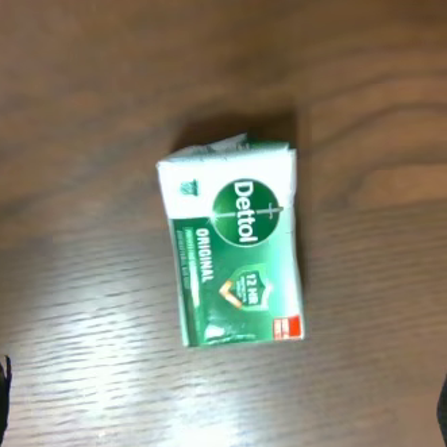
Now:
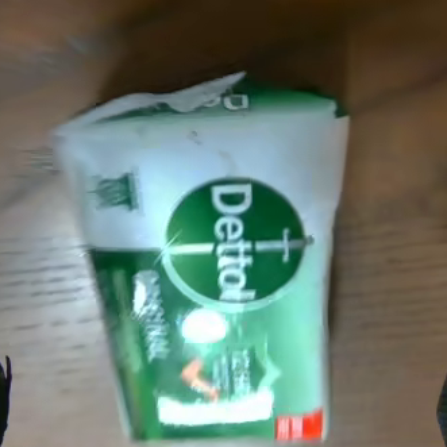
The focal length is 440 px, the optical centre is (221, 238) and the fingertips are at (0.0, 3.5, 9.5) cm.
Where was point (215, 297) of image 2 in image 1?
[237, 241]
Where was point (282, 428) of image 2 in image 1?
[277, 329]
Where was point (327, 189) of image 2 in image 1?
[289, 184]
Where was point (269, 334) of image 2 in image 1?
[265, 264]
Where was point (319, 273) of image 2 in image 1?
[289, 226]
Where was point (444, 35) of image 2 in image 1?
[343, 114]
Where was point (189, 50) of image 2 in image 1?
[218, 126]
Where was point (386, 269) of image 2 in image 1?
[330, 241]
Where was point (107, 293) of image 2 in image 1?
[181, 244]
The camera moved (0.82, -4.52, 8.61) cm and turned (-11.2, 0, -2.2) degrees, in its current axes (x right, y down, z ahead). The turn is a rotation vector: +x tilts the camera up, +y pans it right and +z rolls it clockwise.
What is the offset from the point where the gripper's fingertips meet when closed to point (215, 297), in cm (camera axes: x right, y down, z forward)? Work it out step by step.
Same point in image 1: (237, 241)
Lens distortion: small
Without the rotation = (237, 241) rotated by (11.2, 0, 2.2) degrees = (239, 155)
Disparity in y = 155 - 297 = -142 px
Pixels from centre = 155 - 238 = -83 px
Depth = (focal length × move down - pixels from centre × move ahead) / disparity = (440 × (-4.52) - (-83) × 8.61) / (-142) = (-1988.8 - (-714.63)) / (-142) = -1274.17 / (-142) = 9.0 cm
Right of the camera = (x - centre x) × depth / focal length = (215 - 221) × 9.0 / 440 = -0.1 cm
Down from the camera = (y - centre y) × depth / focal length = (297 - 238) × 9.0 / 440 = 1.2 cm
From the fingertips = (right, down, depth) - fingertips = (-0.1, 1.2, 9.0) - (0.0, 3.5, 9.5) = (-0.1, -2.3, -0.5) cm
Between the fingers? no
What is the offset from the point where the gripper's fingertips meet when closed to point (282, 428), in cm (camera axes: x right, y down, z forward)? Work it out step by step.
Same point in image 1: (277, 329)
Lens distortion: small
Without the rotation = (277, 329) rotated by (11.2, 0, 2.2) degrees = (274, 244)
Disparity in y = 244 - 428 = -184 px
Pixels from centre = 244 - 238 = 6 px
Depth = (focal length × move down - pixels from centre × move ahead) / disparity = (440 × (-4.52) - 6 × 8.61) / (-184) = (-1988.8 - 51.66) / (-184) = -2040.46 / (-184) = 11.1 cm
Right of the camera = (x - centre x) × depth / focal length = (282 - 221) × 11.1 / 440 = 1.5 cm
Down from the camera = (y - centre y) × depth / focal length = (428 - 238) × 11.1 / 440 = 4.8 cm
From the fingertips = (right, down, depth) - fingertips = (1.5, 4.8, 11.1) - (0.0, 3.5, 9.5) = (1.5, 1.3, 1.6) cm
Between the fingers? no
